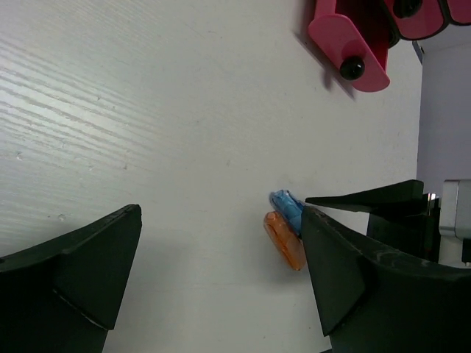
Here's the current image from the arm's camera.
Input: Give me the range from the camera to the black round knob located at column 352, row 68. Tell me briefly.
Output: Roughly 14.4 inches from the viewpoint.
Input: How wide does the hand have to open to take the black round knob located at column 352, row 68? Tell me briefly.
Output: Somewhere near 1.2 inches.
